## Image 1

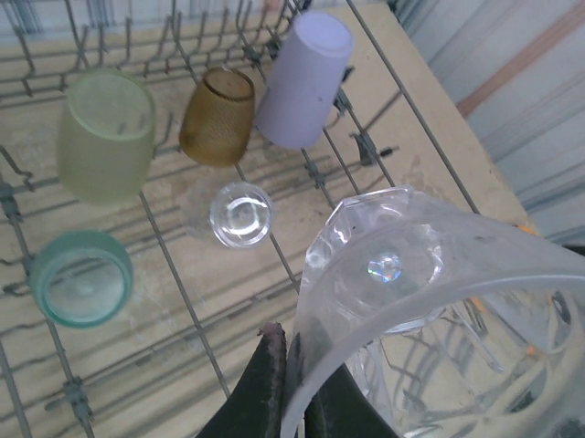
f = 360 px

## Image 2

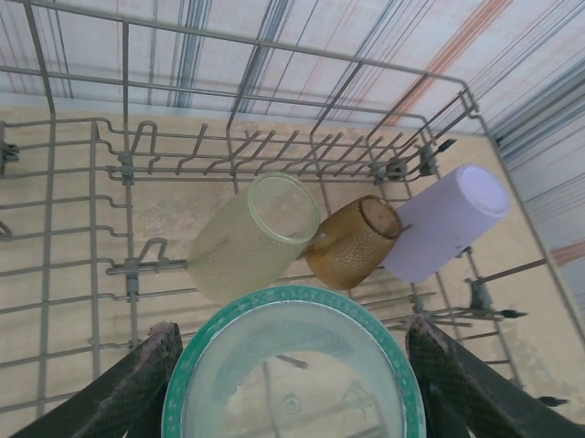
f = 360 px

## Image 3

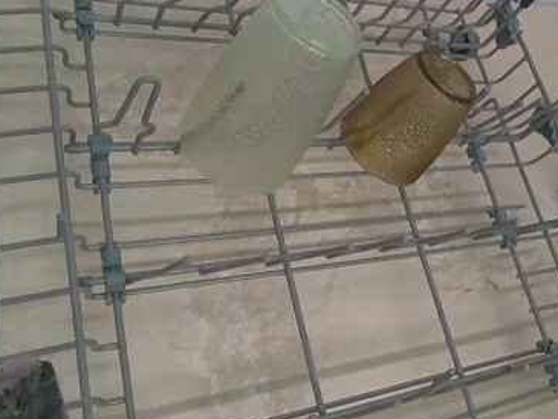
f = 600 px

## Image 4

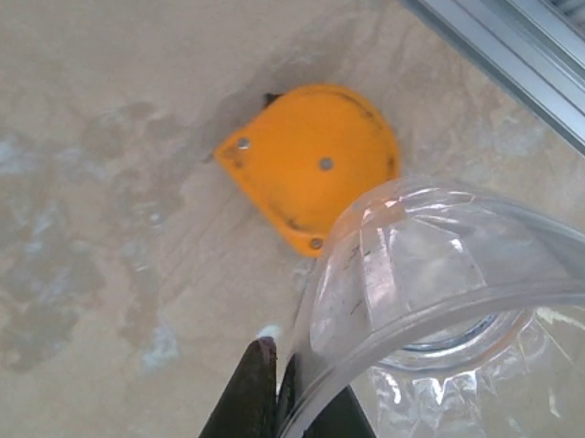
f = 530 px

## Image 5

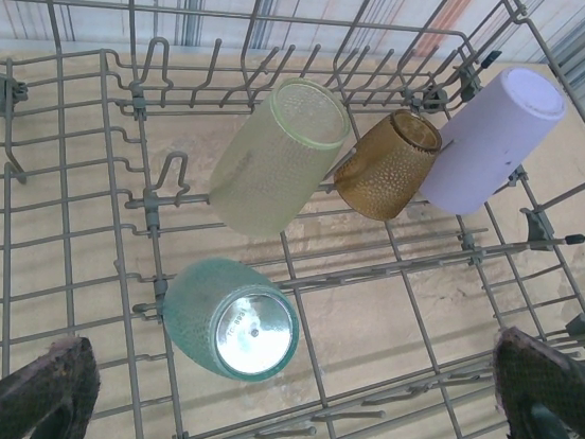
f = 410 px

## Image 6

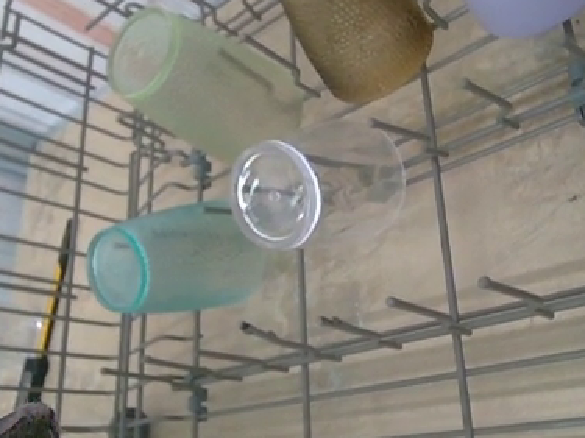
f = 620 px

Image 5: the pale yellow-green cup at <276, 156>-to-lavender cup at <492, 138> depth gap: 0.075 metres
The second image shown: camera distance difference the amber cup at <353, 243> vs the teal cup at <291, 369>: 0.233 metres
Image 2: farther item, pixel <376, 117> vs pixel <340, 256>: pixel <376, 117>
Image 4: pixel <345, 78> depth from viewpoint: 0.214 metres
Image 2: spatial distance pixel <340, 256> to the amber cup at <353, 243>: 0.020 metres
